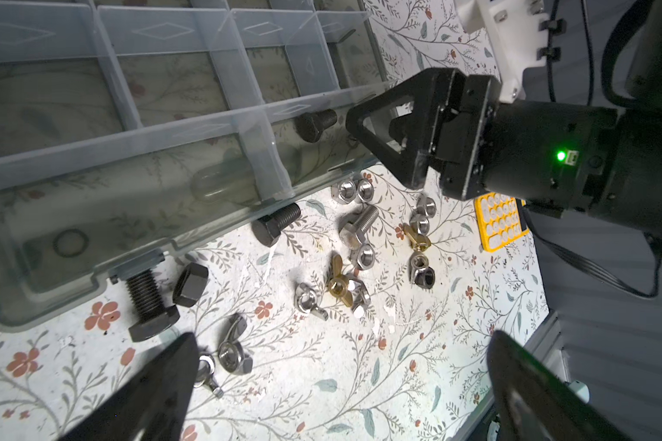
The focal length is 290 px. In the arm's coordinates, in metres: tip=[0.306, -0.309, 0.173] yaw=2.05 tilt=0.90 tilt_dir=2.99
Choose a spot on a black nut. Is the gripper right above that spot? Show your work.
Black nut: pixel (191, 285)
Spot straight below the gripper: (211, 294)
Error right in the picture ≈ -0.020 m
Error up in the picture ≈ 0.010 m
Picture right, in the arm's axes = (cos(yaw), sin(yaw)) = (cos(2.05), sin(2.05)) = (-0.461, 0.887)
Picture up, in the arm's axes = (-sin(yaw), cos(yaw)) = (-0.887, -0.461)
Move = error right × picture right + error up × picture up = -0.020 × (-0.461, 0.887) + 0.010 × (-0.887, -0.461) = (0.000, -0.022) m
Target = tip + move = (0.306, -0.309) + (0.000, -0.022) = (0.306, -0.331) m
Length of the move = √(0.000² + (-0.022)²) = 0.022 m
Lined up (within 0.02 m)? 0.022 ≥ 0.02, so no
